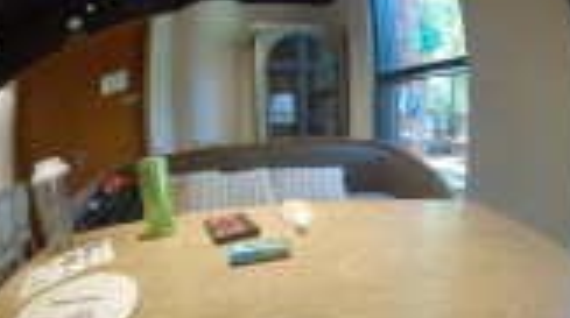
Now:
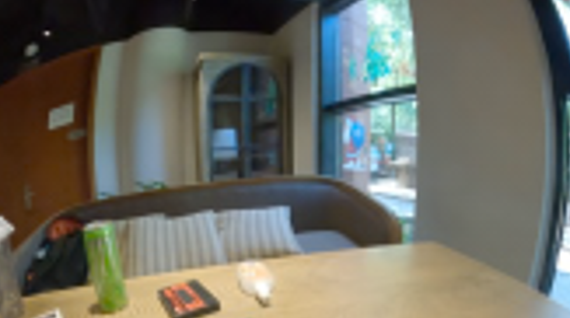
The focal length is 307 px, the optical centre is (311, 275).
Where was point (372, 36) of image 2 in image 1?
[424, 10]
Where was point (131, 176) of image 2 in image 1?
[188, 137]
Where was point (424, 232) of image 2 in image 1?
[472, 197]
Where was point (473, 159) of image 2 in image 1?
[522, 130]
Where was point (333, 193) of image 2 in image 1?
[387, 157]
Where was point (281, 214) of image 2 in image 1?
[334, 175]
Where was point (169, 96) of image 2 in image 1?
[226, 62]
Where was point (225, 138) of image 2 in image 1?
[282, 103]
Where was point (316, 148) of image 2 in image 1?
[373, 116]
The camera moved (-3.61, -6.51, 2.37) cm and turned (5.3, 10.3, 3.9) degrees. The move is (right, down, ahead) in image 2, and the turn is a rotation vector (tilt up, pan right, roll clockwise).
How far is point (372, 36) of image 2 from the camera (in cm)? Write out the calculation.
In image 1: (424, 10)
Lens distortion: too large to triangulate
Estimated depth: about 159.1 cm
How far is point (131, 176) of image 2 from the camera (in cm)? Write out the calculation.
In image 1: (188, 137)
Lens distortion: too large to triangulate
Estimated depth: about 235.4 cm
